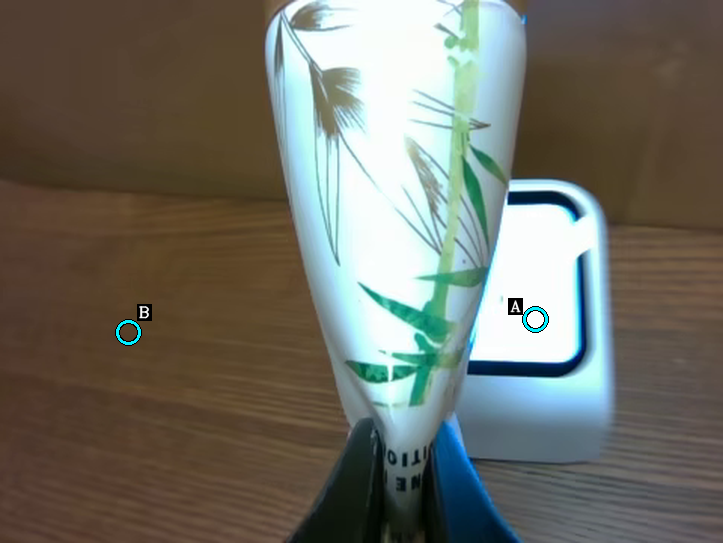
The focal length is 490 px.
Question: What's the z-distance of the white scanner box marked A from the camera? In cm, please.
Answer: 21.2

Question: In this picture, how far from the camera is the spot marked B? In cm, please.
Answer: 35.6

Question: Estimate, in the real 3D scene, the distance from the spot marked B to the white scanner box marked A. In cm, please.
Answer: 28.0

